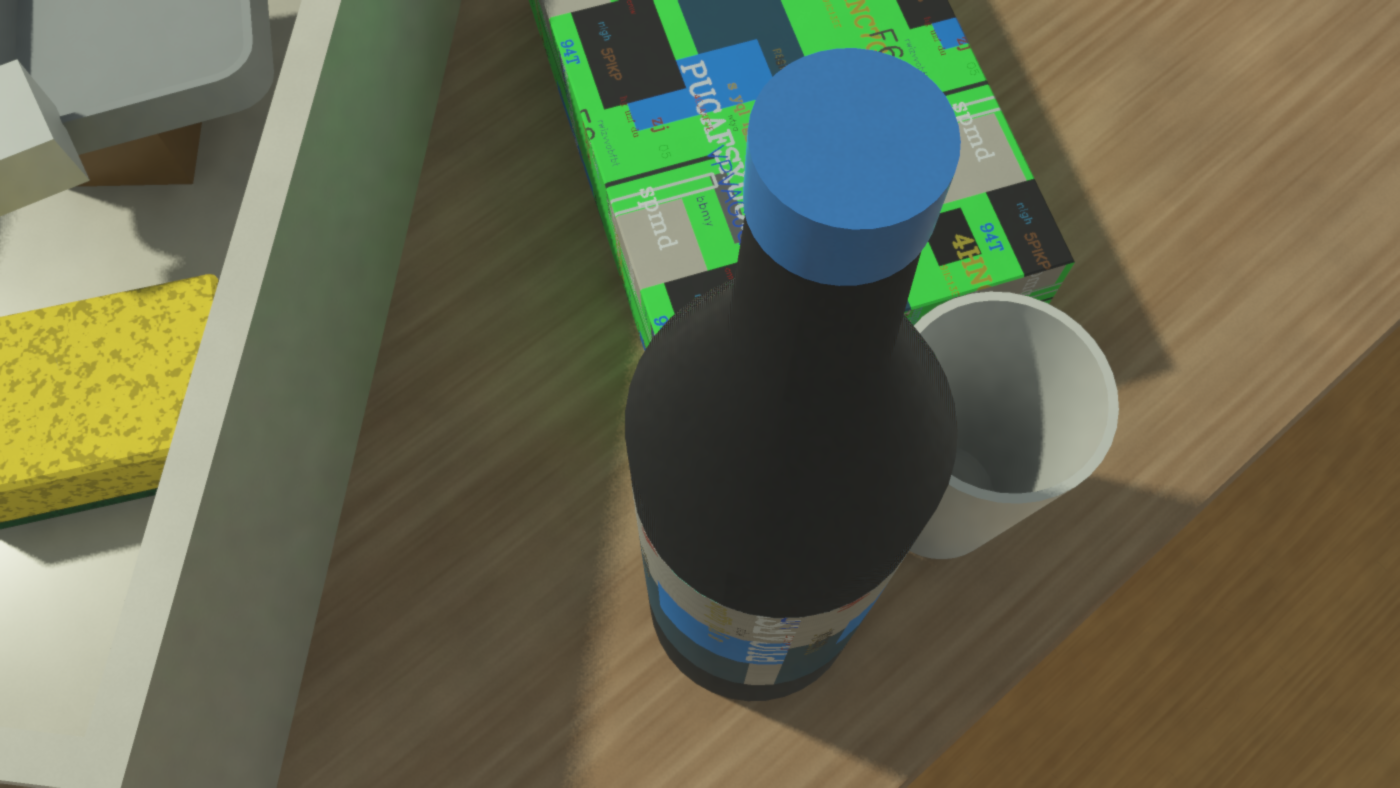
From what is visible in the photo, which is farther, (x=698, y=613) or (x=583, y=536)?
(x=583, y=536)

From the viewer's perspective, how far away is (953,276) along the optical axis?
0.436 meters

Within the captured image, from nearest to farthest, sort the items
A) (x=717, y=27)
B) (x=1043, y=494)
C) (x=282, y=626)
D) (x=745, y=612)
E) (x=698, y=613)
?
(x=745, y=612), (x=698, y=613), (x=1043, y=494), (x=282, y=626), (x=717, y=27)

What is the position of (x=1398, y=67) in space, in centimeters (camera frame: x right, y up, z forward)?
(30.9, 14.5, 54.1)

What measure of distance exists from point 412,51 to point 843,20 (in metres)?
0.171

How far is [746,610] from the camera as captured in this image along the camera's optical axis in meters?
0.295

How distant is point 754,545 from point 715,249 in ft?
0.659

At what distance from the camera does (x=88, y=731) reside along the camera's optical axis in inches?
12.45

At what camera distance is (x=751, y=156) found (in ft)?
0.560

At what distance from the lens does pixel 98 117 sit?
1.462 ft

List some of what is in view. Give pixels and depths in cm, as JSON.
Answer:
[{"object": "bottle", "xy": [800, 386], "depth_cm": 21.9}]

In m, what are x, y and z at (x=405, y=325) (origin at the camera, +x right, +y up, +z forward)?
(-0.118, 0.028, 0.491)

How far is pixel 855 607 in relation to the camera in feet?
1.024

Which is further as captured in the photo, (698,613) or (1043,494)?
(1043,494)

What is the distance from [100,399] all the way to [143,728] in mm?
159

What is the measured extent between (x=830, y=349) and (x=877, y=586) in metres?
0.114

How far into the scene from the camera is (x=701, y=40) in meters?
0.473

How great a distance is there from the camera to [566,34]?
47.4 centimetres
